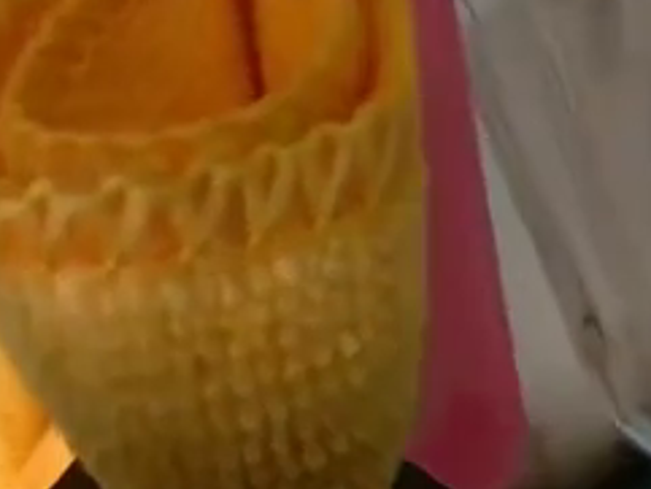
**Which is at less depth: point x=249, y=417 or point x=541, y=447?**
point x=249, y=417

**how much deeper in the frame is point x=544, y=190 than point x=274, y=484
In cm, please.**
18.2

**How far into the scene is point x=298, y=395, counting from the camera in cm?**
6.4

**From the camera, how far is point x=498, y=220 in cm?**
24.2

